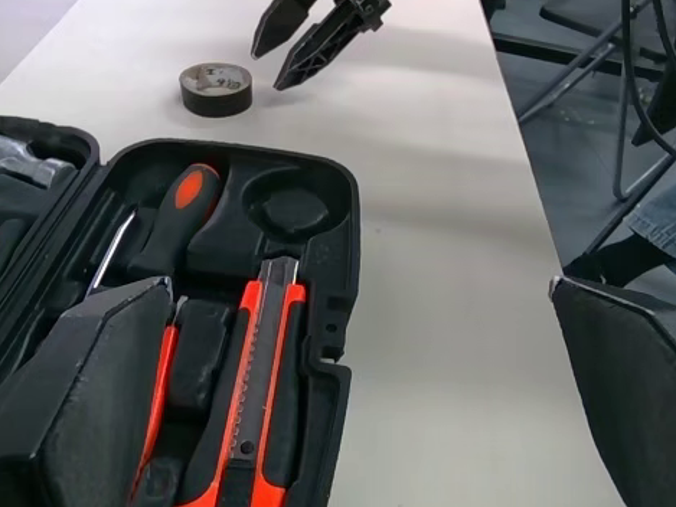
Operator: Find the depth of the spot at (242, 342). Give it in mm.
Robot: 240 mm
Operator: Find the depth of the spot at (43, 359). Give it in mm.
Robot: 68 mm
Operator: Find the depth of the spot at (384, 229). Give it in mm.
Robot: 324 mm
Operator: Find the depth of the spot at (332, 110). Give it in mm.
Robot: 400 mm
